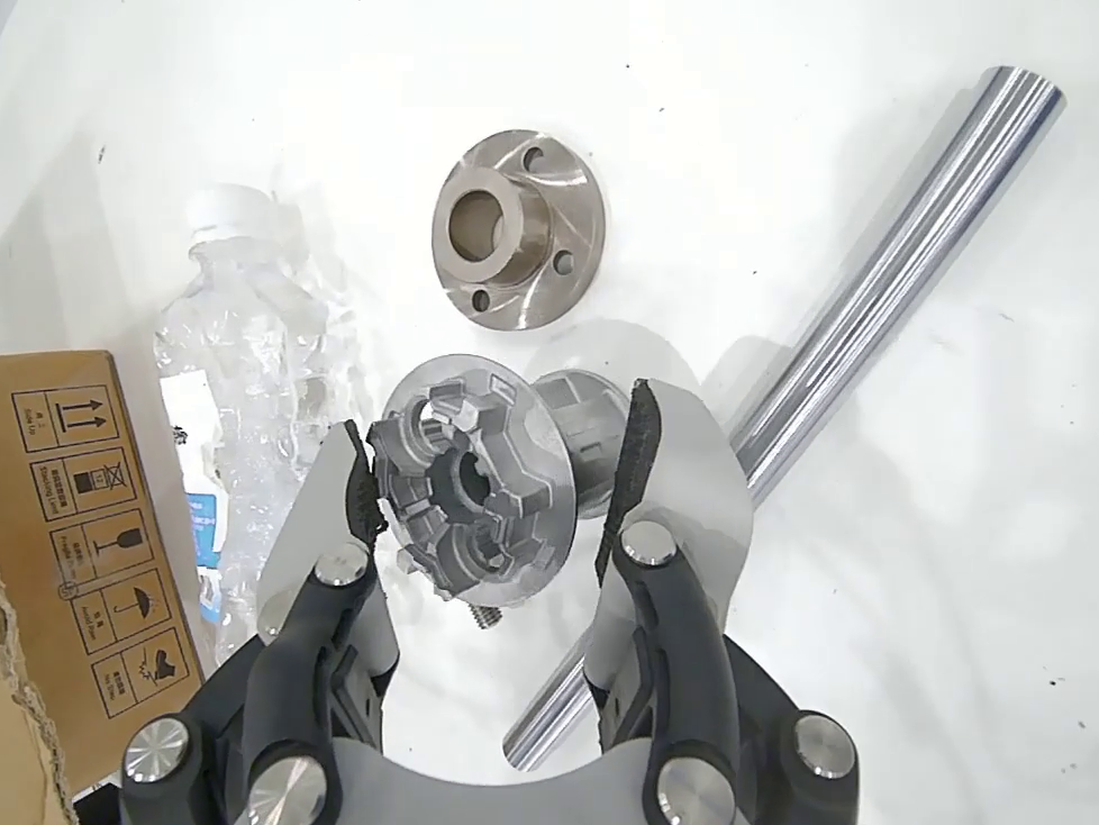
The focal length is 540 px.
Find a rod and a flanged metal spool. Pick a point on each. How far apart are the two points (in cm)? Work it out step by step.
Rod: pixel (1014, 103), depth: about 9.1 cm
Flanged metal spool: pixel (519, 224), depth: about 13.2 cm
Offset in the image plane: about 9.5 cm
Depth offset = 13.2 - 9.1 = 4.1 cm
Distance = sqrt(offset in the image plane^2 + depth offset^2) = sqrt(9.5^2 + 4.1^2) = 10.3 cm
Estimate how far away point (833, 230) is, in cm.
11.9
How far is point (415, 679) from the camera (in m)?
0.223
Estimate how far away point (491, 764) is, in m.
0.211
